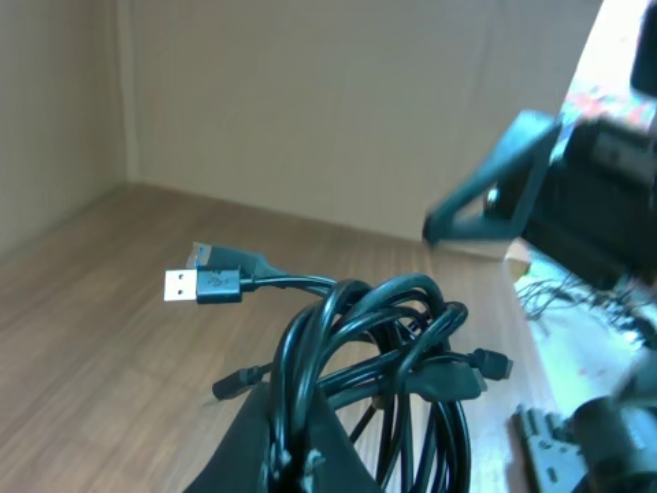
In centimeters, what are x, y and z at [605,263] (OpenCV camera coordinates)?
(12.7, 0.8, 21.5)

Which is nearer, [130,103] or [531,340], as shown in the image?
[531,340]

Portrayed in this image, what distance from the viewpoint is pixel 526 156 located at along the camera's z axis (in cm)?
20.9

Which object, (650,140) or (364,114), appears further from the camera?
(364,114)

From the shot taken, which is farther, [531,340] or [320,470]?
[531,340]

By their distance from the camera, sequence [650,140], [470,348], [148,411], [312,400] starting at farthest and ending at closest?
1. [470,348]
2. [148,411]
3. [650,140]
4. [312,400]

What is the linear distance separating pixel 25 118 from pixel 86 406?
1.503ft

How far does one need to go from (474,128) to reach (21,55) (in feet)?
2.336

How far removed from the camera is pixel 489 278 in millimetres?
803

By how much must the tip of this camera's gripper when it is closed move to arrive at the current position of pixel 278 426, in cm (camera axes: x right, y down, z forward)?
(0.0, -0.2, -1.7)

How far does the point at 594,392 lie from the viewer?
1.784m

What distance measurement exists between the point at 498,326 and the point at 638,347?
1.825m

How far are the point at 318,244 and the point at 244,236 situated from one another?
13.6 cm

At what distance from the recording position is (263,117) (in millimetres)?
825

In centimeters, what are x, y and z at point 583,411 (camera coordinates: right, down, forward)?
(20.2, 13.1, 36.7)

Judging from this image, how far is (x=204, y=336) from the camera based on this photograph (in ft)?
1.854

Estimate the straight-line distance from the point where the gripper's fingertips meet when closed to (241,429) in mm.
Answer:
26

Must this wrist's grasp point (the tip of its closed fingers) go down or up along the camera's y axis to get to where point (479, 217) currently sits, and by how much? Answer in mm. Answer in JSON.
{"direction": "up", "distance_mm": 49}

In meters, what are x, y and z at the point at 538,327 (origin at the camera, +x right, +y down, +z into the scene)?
(0.951, 0.371, 2.097)

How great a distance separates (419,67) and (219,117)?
0.375 m

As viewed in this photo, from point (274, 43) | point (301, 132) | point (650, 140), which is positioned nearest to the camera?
point (650, 140)

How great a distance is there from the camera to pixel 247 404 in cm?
7.9

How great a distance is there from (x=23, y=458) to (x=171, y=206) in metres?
0.555

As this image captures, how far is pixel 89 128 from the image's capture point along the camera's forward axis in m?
0.782

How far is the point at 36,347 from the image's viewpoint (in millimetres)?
500

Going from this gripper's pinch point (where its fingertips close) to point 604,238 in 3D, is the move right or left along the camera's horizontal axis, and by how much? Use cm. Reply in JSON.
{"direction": "right", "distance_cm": 13.8}

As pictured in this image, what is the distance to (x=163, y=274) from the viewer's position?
2.187ft
